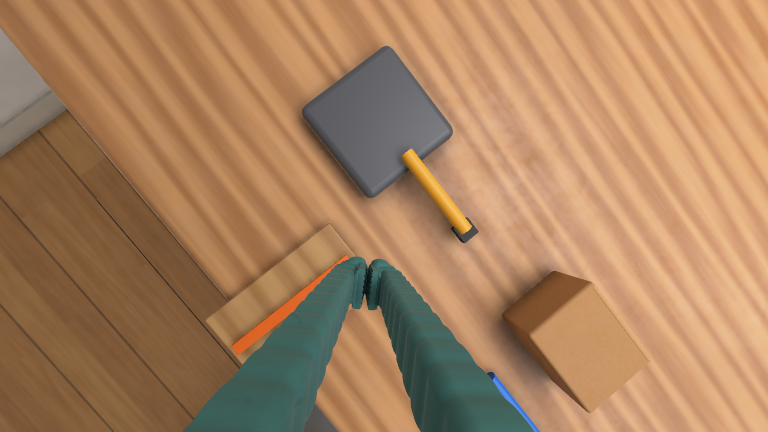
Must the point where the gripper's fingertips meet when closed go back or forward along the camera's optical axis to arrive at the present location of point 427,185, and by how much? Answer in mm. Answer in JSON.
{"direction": "forward", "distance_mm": 147}

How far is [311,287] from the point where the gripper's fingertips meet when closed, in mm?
200

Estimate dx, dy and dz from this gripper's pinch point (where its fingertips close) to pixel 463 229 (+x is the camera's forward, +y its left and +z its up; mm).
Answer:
(151, -146, 48)

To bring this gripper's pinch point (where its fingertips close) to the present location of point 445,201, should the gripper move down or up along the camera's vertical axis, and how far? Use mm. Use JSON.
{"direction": "up", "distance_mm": 93}

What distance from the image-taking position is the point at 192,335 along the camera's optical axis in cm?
117.8

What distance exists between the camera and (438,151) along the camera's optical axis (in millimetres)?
492

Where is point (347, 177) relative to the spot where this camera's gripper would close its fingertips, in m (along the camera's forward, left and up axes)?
(0.188, 0.045, 0.137)

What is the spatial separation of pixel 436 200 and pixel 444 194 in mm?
16

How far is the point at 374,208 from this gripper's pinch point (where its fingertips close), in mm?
208

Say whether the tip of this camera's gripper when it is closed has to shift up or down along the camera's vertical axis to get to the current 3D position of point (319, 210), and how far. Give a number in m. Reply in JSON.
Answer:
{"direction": "up", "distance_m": 0.079}

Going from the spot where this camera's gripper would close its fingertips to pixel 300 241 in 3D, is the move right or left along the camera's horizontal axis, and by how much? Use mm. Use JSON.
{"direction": "left", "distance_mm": 126}

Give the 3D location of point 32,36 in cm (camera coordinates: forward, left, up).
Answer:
(44.6, 56.7, 28.9)

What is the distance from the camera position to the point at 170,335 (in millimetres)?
1172

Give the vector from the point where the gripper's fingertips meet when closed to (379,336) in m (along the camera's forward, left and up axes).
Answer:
(0.194, -0.011, -0.143)

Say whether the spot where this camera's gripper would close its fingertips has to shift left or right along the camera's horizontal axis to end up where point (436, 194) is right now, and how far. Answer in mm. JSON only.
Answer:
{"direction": "right", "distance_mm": 102}

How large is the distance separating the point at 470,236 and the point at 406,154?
0.555ft

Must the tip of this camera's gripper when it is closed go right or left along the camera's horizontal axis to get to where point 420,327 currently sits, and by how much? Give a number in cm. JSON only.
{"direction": "right", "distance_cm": 3.7}

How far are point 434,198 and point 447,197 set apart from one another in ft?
0.068

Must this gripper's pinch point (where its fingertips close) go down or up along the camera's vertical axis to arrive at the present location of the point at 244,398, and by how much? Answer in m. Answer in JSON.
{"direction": "up", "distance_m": 0.020}

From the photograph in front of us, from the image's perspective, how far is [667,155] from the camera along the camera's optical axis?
0.522 m
